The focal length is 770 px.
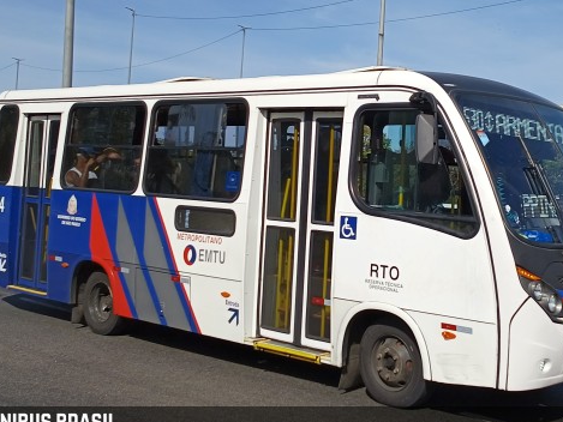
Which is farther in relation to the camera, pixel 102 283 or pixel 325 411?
pixel 102 283

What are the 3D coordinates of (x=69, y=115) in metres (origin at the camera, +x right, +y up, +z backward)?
(-2.81, 1.27, -10.36)

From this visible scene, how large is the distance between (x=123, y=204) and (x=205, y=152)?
1462 millimetres

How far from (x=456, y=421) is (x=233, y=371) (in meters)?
2.60

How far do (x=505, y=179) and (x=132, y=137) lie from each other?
16.0 ft

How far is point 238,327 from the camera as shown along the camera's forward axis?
25.8ft

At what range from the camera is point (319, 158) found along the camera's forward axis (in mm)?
7400

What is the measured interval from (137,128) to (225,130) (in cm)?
155

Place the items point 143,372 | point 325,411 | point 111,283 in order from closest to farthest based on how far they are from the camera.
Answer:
point 325,411 < point 143,372 < point 111,283

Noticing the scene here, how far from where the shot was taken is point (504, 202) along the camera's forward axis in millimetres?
6022

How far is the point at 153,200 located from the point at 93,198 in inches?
46.8

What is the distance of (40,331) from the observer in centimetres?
1001

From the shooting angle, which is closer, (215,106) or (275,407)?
(275,407)

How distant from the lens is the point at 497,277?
5.87 metres

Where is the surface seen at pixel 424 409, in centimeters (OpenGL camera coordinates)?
(125, -174, -671)

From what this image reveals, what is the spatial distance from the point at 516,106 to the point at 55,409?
4.76 metres

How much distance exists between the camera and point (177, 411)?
6558 millimetres

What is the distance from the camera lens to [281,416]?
6453 millimetres

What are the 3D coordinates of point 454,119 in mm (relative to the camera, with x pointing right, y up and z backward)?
(1427, 759, -6301)

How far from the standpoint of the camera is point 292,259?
7545 mm

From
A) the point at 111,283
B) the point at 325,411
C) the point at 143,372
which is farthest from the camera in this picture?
the point at 111,283

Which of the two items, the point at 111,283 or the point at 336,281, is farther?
the point at 111,283

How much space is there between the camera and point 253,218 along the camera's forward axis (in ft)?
25.7
